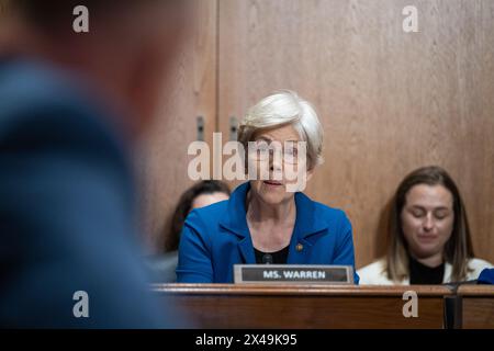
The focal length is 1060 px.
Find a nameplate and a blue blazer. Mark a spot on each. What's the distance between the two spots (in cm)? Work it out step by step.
Nameplate: at (293, 273), depth ≈ 214.6 cm
Blue blazer: at (234, 238), depth ≈ 241.1 cm
Offset across the image ≈ 13.5 cm
Depth offset = 241.1 - 214.6 = 26.5 cm
Straight-line distance = √(offset across the image² + depth offset²) = √(13.5² + 26.5²) = 29.7 cm
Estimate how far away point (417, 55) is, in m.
3.56
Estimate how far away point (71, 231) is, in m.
1.40
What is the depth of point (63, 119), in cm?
138.3
